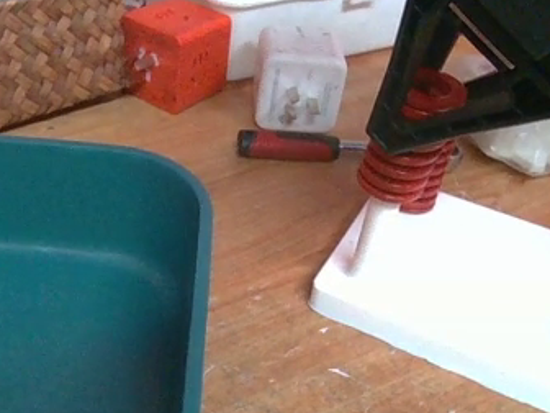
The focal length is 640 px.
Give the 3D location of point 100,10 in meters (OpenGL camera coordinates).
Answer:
(-0.114, 0.128, -0.410)

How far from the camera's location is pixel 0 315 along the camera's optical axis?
0.287m

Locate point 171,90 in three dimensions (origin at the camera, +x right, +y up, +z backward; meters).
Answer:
(-0.075, 0.082, -0.454)

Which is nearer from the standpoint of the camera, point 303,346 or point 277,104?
point 303,346

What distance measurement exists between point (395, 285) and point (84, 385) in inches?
6.21

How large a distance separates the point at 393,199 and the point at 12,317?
18.2 cm

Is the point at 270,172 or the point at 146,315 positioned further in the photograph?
the point at 270,172

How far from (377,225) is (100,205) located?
0.438 feet

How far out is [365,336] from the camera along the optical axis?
12.46 inches

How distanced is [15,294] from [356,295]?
16.6 centimetres

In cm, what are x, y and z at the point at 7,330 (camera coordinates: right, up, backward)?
(-12.4, -5.7, -28.0)

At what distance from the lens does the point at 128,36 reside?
17.68 inches

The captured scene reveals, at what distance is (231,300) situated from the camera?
1.056ft

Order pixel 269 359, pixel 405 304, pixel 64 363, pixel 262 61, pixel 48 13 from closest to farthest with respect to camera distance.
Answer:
pixel 64 363
pixel 269 359
pixel 405 304
pixel 48 13
pixel 262 61

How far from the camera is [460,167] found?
17.86 inches

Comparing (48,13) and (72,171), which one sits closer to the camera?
(72,171)

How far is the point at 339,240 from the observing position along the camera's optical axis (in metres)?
0.374

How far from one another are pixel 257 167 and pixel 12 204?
0.167 metres

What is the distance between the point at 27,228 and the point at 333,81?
0.227 metres

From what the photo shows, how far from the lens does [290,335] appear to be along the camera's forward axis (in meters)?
0.310

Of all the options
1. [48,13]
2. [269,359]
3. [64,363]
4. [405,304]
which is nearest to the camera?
[64,363]

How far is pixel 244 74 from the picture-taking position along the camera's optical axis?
50.9cm

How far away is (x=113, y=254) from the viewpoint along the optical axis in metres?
0.323
